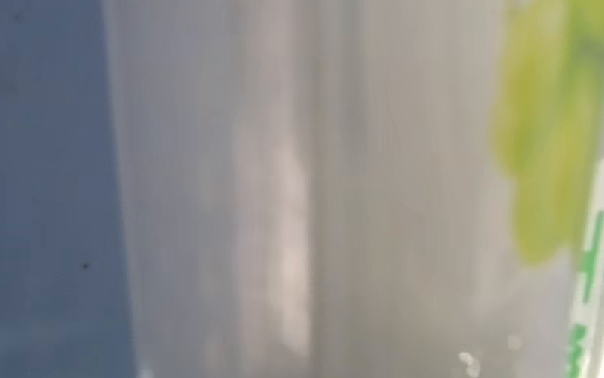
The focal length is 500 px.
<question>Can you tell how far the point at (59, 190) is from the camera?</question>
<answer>The point at (59, 190) sits about 9.6 centimeters away.</answer>
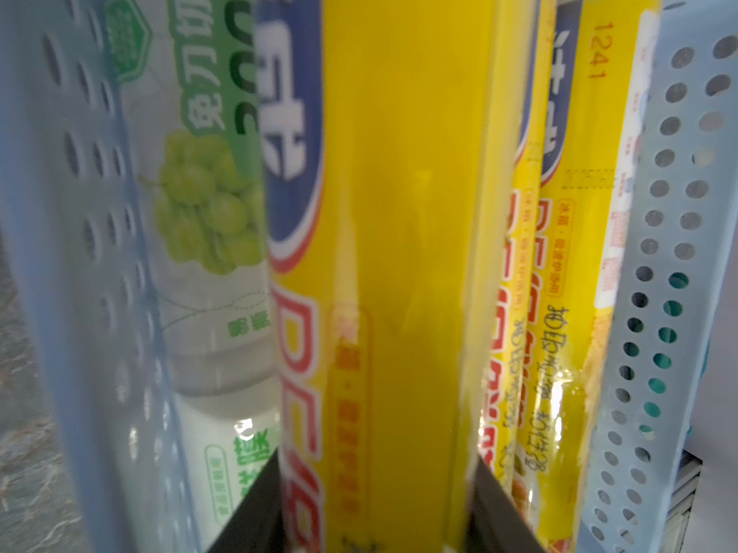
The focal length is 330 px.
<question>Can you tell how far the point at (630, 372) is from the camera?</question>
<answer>The point at (630, 372) sits about 20.5 centimeters away.</answer>
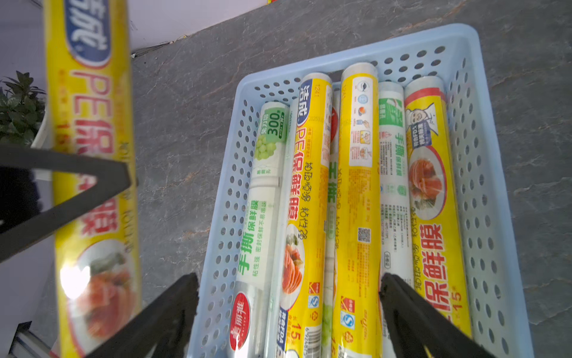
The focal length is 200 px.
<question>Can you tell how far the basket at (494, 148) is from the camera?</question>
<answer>The basket at (494, 148) sits about 14.8 centimeters away.</answer>
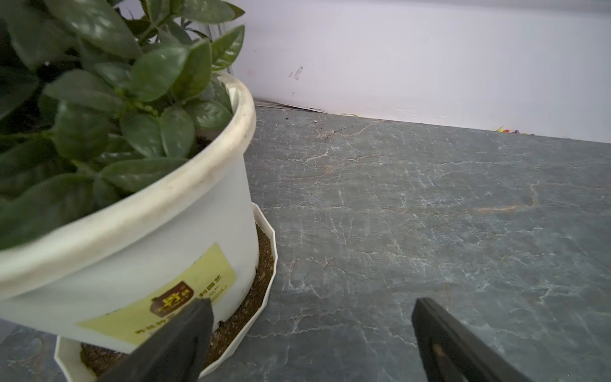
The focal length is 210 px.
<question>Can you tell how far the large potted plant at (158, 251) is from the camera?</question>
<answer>The large potted plant at (158, 251) sits about 8.9 centimeters away.</answer>
